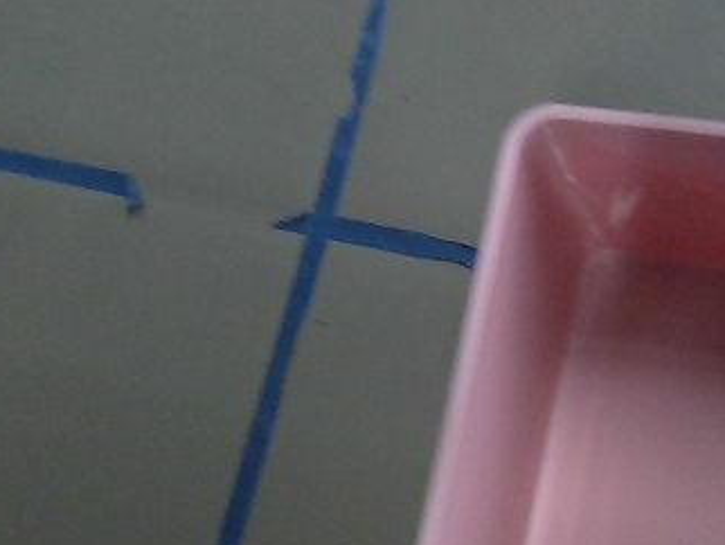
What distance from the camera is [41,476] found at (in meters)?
0.44

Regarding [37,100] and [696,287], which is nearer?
[696,287]

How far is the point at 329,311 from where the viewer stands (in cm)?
41.4

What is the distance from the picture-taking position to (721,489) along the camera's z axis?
346 mm

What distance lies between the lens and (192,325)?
0.43 m

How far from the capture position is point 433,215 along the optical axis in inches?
16.16

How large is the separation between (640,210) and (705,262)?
0.04 metres

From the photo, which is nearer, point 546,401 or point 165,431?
point 546,401

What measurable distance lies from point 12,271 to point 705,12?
1.000ft

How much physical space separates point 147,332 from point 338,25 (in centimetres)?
14.9

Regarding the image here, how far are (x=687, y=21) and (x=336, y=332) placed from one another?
18.0cm

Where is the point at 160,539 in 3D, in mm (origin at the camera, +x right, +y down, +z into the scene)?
(-79, 105, 412)

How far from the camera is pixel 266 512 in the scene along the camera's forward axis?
1.315 ft

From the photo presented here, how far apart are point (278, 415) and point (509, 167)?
162 millimetres

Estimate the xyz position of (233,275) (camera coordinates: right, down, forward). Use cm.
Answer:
(-5.2, 0.2, 43.2)

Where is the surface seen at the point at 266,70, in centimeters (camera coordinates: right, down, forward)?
(-3.9, -8.3, 45.1)

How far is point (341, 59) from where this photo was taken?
0.44 meters

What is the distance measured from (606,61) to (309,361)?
16.4cm

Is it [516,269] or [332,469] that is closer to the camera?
[516,269]

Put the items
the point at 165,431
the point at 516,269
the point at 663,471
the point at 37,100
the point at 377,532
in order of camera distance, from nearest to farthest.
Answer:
1. the point at 516,269
2. the point at 663,471
3. the point at 377,532
4. the point at 165,431
5. the point at 37,100

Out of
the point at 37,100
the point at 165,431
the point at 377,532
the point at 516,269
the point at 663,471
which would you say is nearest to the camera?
the point at 516,269

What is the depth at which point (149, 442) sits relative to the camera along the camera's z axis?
0.42 meters

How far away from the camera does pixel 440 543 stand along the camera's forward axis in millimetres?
279
